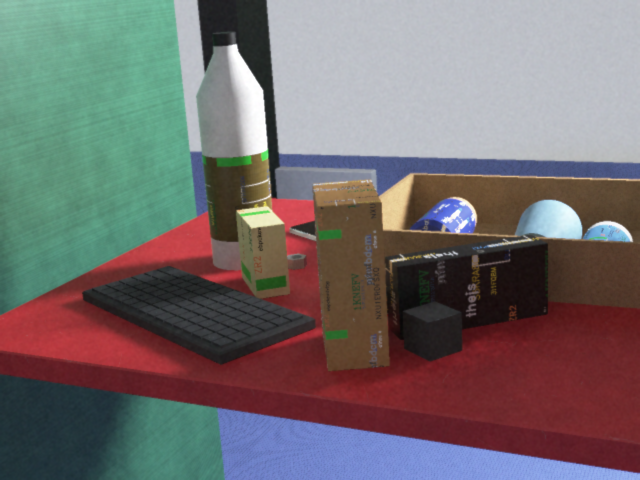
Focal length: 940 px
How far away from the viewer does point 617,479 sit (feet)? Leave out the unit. 7.4
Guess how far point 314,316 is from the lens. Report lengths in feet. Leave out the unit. 3.6
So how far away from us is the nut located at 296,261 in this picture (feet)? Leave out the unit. 4.1
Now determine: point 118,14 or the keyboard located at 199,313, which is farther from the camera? point 118,14
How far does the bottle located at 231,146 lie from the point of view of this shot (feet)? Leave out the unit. 4.0
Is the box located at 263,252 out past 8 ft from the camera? no
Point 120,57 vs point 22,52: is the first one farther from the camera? yes
